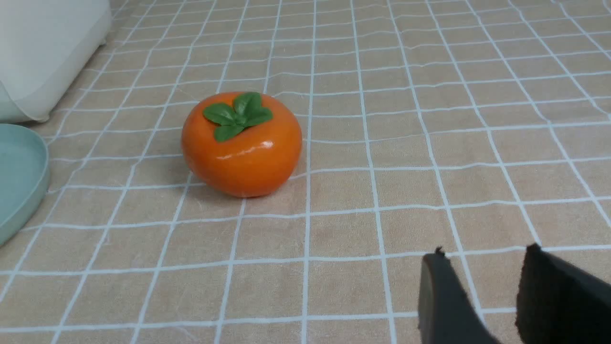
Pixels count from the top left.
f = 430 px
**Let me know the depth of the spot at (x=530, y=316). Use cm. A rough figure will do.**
approx. 10 cm

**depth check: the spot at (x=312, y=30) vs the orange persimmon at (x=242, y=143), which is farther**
the spot at (x=312, y=30)

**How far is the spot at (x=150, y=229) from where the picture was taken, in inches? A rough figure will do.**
approx. 12 in

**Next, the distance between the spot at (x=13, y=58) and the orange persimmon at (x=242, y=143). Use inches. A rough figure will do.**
approx. 10 in

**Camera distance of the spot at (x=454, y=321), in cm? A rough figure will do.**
approx. 8 cm

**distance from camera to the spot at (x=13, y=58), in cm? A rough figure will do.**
approx. 38 cm

